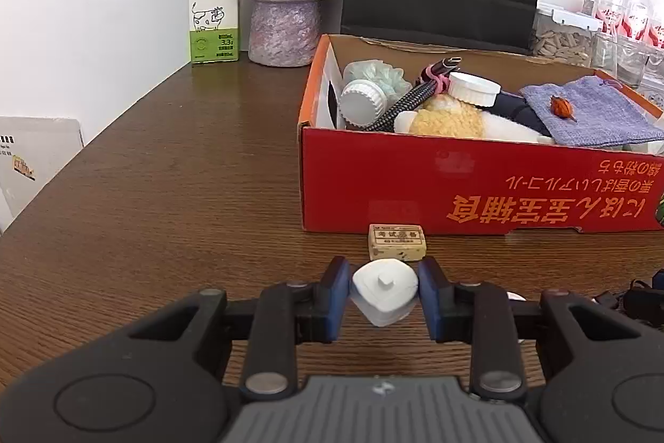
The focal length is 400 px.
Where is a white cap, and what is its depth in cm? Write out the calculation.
Pixel: (469, 88)
Edge pixels: (449, 82), (496, 96)
Apparent size = √((496 - 449)² + (96 - 82)²) = 49 px
Real size ≈ 3.8 cm
Distance from the camera = focal length · real size / apparent size = 400 · 3.8 / 49 = 31.0 cm
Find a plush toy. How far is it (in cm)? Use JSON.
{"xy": [442, 115], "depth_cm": 26.2}
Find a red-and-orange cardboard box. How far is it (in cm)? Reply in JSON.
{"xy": [360, 178], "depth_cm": 21.6}
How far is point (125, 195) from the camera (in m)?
0.246
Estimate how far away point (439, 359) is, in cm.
16.9
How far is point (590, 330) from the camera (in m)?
0.079
